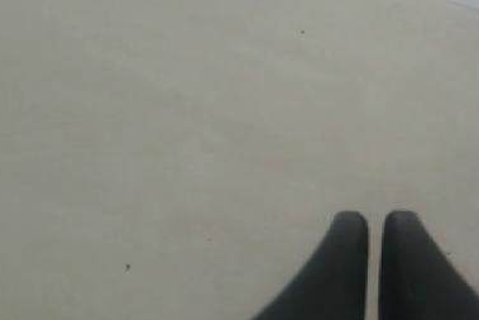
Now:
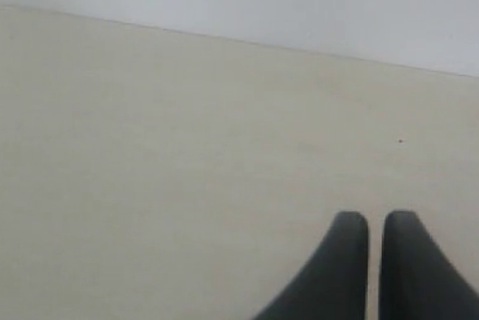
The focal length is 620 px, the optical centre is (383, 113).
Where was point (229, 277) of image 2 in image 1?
[91, 145]
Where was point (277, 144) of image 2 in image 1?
[165, 12]
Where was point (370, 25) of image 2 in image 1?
out of view
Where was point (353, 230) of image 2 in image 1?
on the gripper
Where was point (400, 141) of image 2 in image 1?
[301, 31]
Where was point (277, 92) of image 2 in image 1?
out of view
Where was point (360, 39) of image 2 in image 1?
out of view
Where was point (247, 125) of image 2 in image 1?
out of view
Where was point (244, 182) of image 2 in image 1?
[121, 46]
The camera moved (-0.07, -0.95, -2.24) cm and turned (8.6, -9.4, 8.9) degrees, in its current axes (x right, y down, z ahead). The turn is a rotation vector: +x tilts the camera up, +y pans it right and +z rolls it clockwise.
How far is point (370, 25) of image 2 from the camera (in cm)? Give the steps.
Same point in image 1: out of view, so can't triangulate
Depth ~ 68.6 cm
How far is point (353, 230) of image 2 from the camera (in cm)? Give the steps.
Same point in image 1: it moves with the camera, so can't triangulate
Depth ~ 10.6 cm
